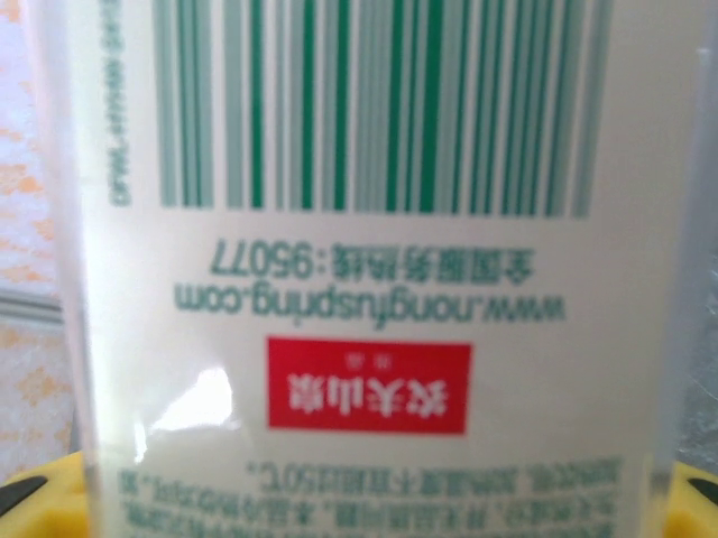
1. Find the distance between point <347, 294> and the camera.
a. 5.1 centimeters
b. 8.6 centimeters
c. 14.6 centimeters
a.
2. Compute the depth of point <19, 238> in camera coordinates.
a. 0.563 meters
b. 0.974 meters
a.
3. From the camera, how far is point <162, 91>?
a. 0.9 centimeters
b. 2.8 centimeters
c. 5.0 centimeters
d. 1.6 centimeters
c.
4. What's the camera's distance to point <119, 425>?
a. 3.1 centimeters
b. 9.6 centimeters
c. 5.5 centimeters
c.
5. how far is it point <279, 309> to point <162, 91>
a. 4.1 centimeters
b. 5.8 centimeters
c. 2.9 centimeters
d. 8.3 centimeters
c.
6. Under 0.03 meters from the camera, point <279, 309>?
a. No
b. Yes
a.
